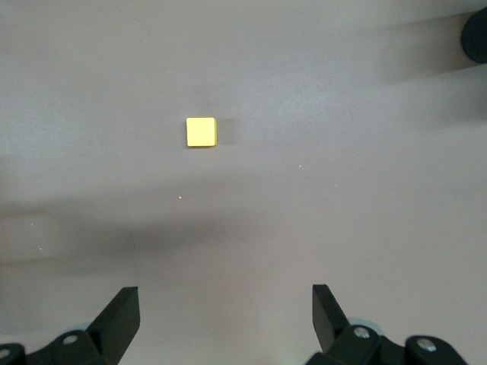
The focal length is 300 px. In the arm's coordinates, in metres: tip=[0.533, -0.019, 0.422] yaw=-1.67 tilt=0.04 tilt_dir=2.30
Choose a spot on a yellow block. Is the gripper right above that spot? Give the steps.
Yellow block: at (200, 131)
Spot straight below the gripper: (243, 182)
Offset right in the image ≈ -0.075 m
Offset up in the image ≈ 0.100 m
Image right, in the arm's axes = (cos(yaw), sin(yaw)) = (cos(-1.67), sin(-1.67)) = (-0.099, -0.995)
Image up, in the arm's axes = (-sin(yaw), cos(yaw)) = (0.995, -0.099)
Move = offset right × image right + offset up × image up = -0.075 × (-0.099, -0.995) + 0.100 × (0.995, -0.099) = (0.107, 0.065) m
Goal = tip + move = (0.533, -0.019) + (0.107, 0.065) = (0.640, 0.046) m
Distance to move = √(0.107² + 0.065²) = 0.125 m
Lined up (within 0.02 m)? 0.125 ≥ 0.02, so no
